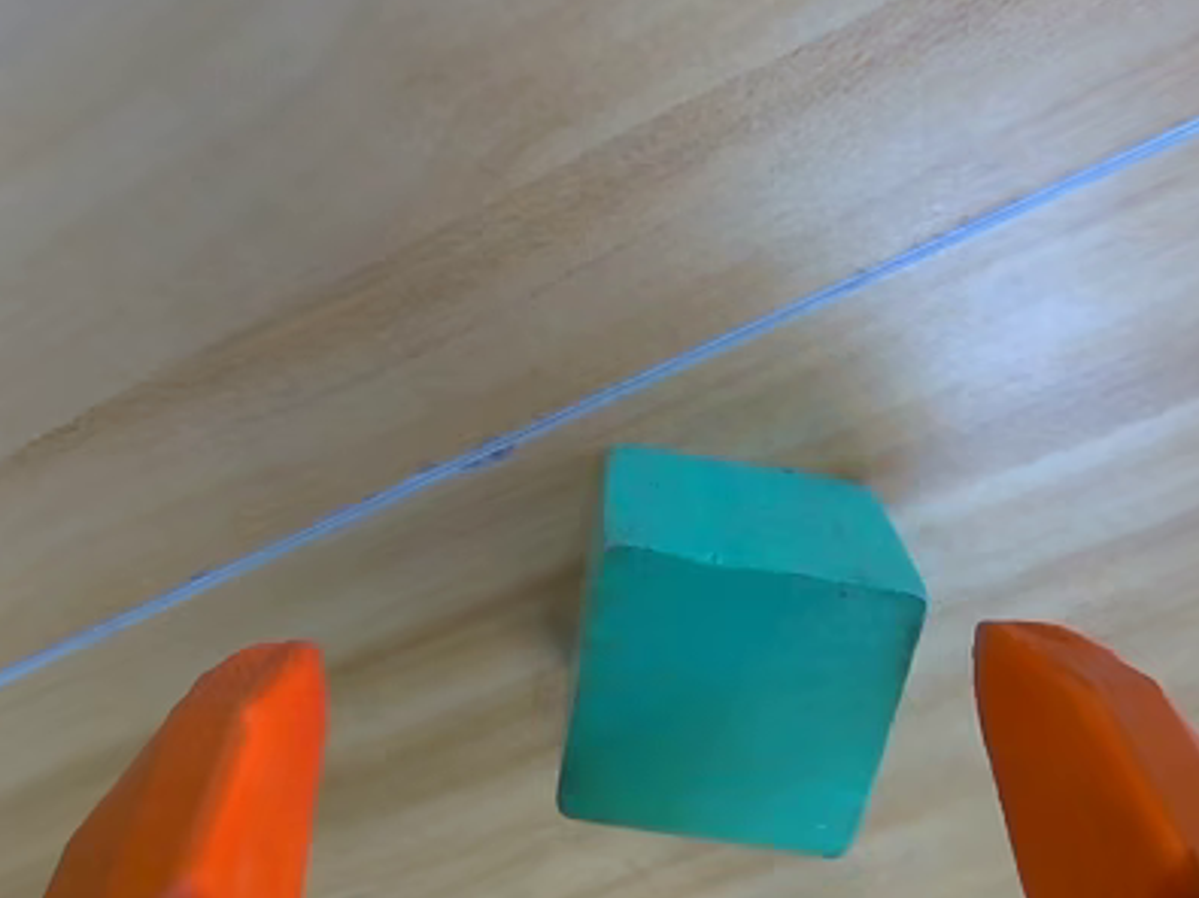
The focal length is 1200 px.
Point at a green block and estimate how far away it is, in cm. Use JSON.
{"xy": [757, 599], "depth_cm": 14.5}
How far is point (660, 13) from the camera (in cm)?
15.3
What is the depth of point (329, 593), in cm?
19.1
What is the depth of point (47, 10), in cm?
15.5
